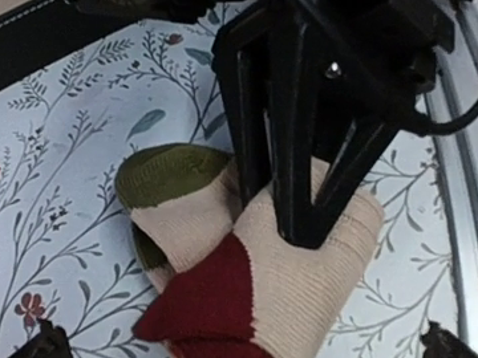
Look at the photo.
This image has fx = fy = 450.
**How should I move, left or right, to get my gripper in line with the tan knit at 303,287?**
My answer: right.

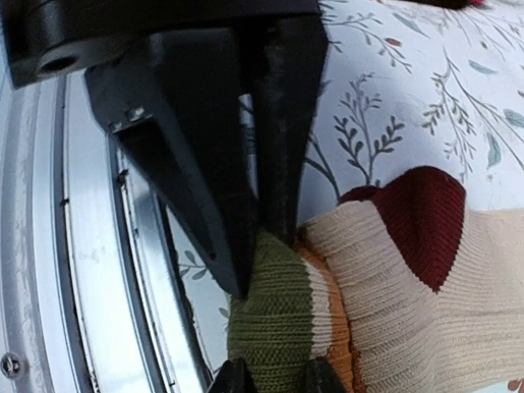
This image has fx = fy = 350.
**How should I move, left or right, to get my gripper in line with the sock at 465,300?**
My answer: right.

